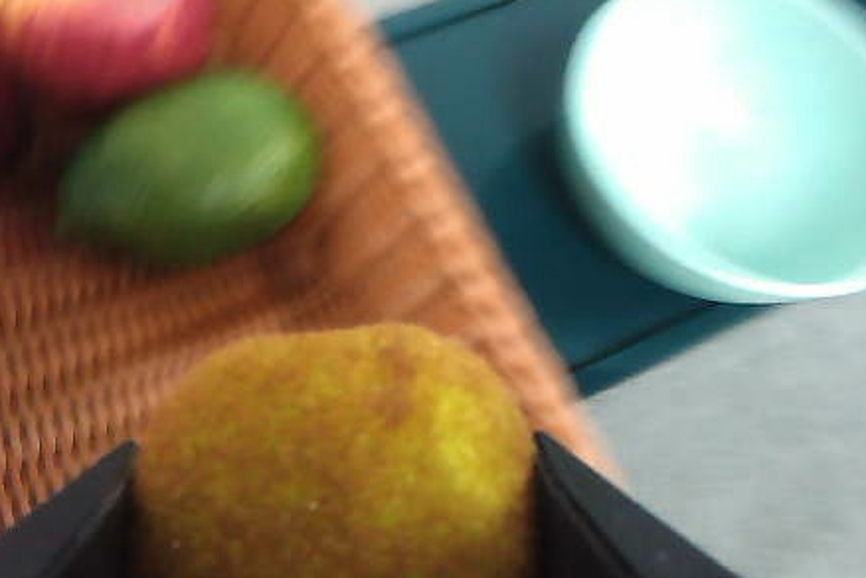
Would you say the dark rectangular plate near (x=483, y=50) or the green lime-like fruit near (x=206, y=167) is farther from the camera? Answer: The dark rectangular plate
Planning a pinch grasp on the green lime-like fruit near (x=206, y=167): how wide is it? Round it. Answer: Roughly 5 cm
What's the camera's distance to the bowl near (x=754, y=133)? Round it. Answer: Roughly 35 cm
